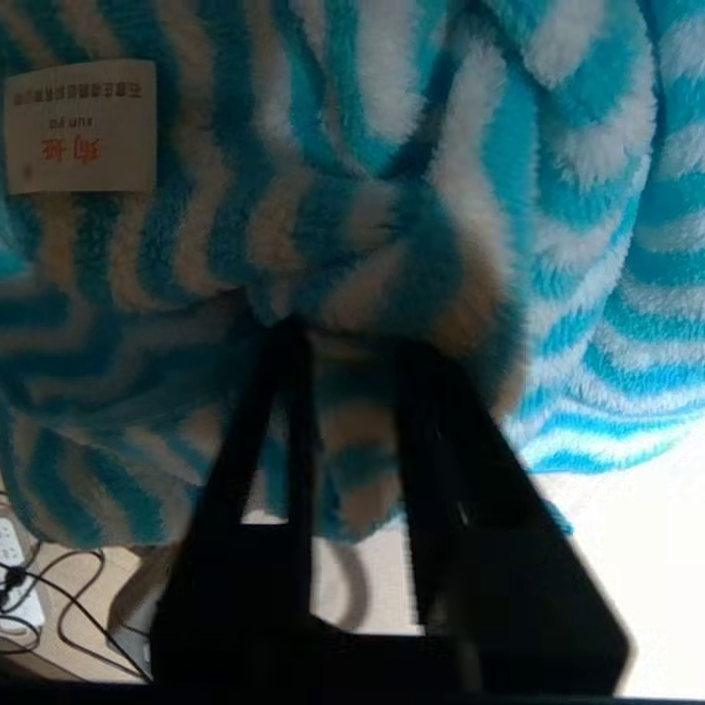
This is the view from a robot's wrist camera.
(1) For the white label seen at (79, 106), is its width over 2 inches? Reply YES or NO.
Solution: NO
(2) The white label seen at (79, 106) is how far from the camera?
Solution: 5.7 inches
